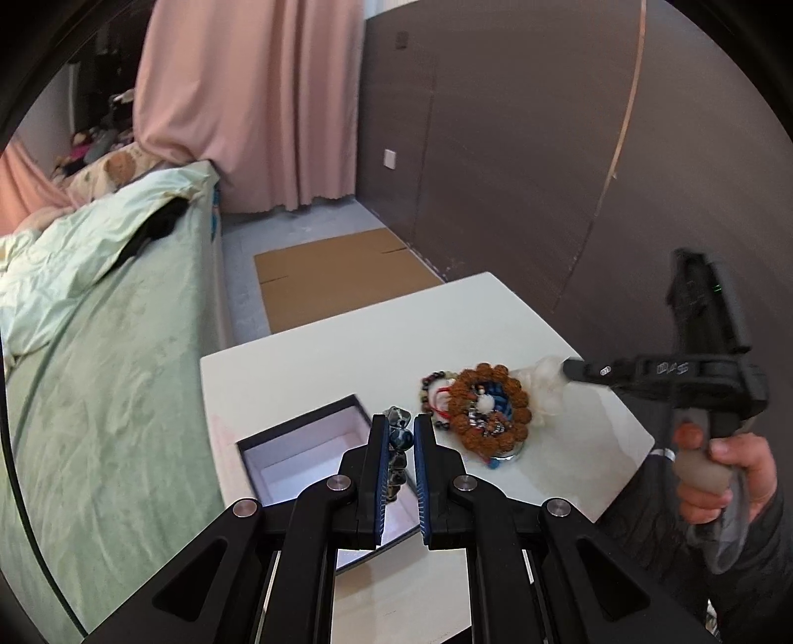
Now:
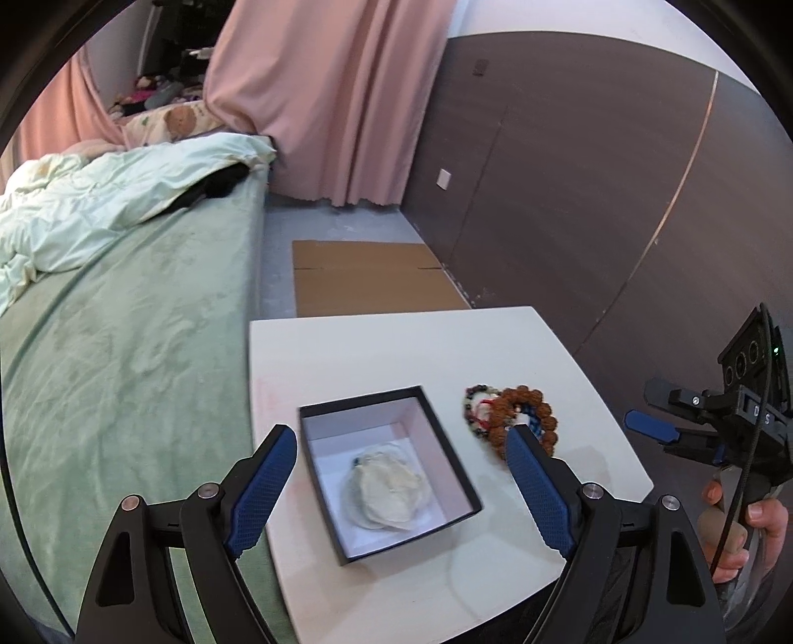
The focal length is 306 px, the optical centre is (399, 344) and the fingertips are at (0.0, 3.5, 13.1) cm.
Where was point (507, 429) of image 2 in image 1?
[469, 416]
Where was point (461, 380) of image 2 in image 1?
[416, 371]
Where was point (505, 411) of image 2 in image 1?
[464, 396]
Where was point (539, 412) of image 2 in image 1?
[506, 389]
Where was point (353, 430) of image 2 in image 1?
[302, 450]
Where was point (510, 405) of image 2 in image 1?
[471, 388]
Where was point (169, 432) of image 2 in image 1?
[147, 482]
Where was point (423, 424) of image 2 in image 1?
[367, 432]
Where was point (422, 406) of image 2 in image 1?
[362, 414]
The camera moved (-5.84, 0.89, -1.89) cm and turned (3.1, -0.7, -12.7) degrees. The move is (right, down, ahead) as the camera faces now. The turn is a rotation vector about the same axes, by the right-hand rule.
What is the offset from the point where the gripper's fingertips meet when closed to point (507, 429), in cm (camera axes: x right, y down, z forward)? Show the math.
Match in image 1: (469, 416)
Lens distortion: too large to triangulate
Depth ≈ 28.5 cm
Right of the camera ≈ 10.8 cm
Down from the camera ≈ 8.5 cm
From the fingertips = (right, down, depth) − fingertips = (10.8, 8.5, 28.5) − (0.0, 3.5, 13.1) = (10.8, 5.0, 15.4) cm
Between the fingers? no
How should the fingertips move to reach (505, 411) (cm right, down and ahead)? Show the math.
Match in image 1: (464, 396)
Lens distortion: too large to triangulate
Depth ≈ 29.4 cm
Right of the camera ≈ 10.9 cm
Down from the camera ≈ 6.8 cm
From the fingertips = (right, down, depth) − fingertips = (10.9, 6.8, 29.4) − (0.0, 3.5, 13.1) = (10.9, 3.3, 16.3) cm
Between the fingers? no
